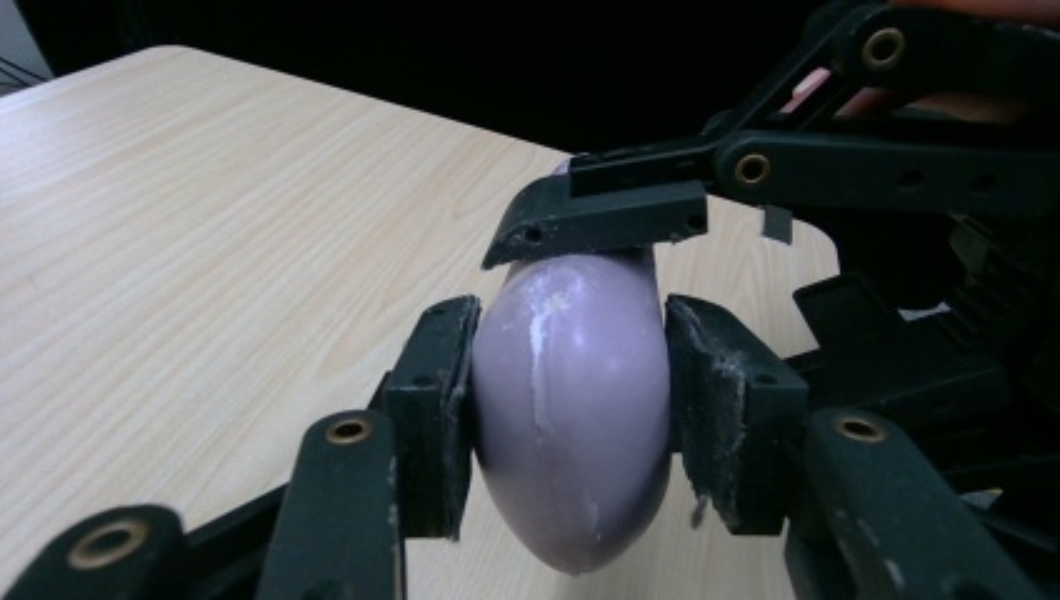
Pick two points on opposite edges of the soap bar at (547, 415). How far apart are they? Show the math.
True size: about 2.7 cm
Edges: (476, 415), (668, 415)
Size in pixels = 668 - 476 = 192 px
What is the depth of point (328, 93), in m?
0.481
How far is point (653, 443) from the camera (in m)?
0.074
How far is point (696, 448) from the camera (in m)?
0.084
